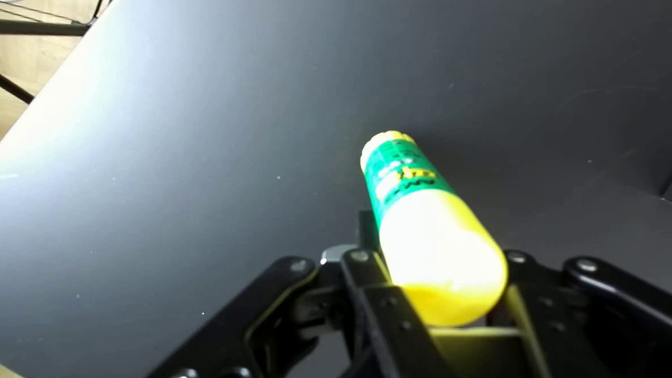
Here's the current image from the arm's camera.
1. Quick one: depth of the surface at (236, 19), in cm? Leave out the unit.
20.0
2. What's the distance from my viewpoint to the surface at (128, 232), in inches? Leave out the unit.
9.2
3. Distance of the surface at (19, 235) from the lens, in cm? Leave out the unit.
23.1
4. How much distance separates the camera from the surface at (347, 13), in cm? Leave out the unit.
20.2
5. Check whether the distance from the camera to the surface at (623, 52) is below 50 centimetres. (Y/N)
Y
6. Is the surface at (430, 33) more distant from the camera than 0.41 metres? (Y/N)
N
